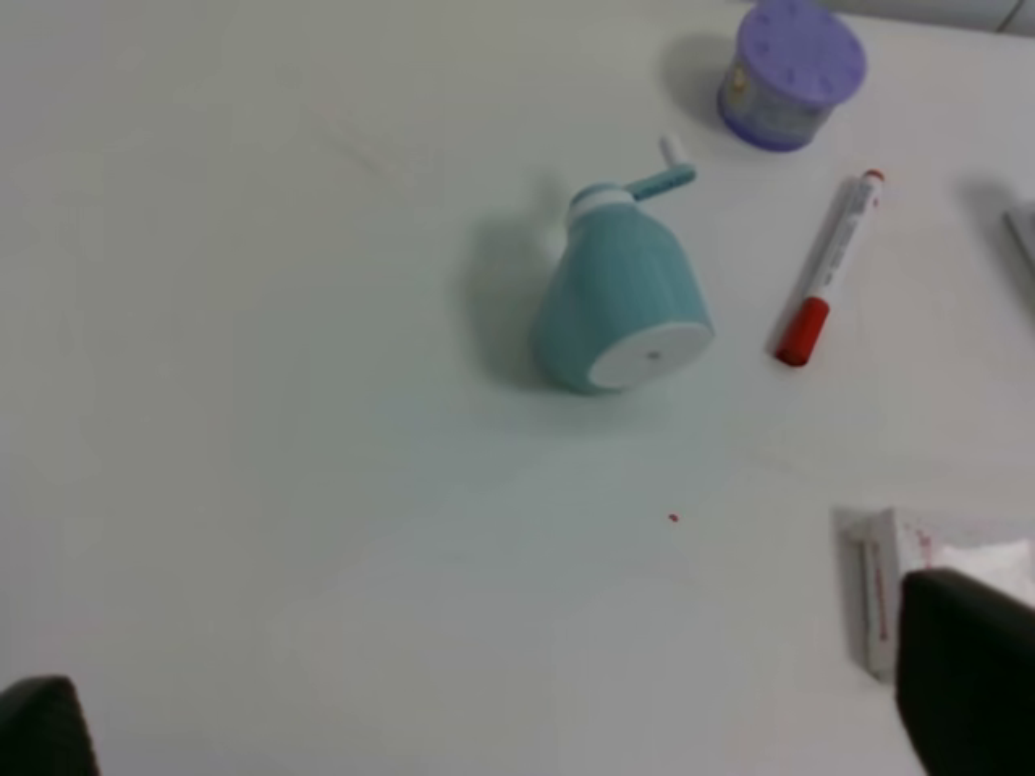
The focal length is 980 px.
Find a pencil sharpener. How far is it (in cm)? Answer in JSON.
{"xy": [623, 301], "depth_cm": 39.1}
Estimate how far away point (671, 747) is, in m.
0.393
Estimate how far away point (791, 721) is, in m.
0.407
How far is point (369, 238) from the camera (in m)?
0.481
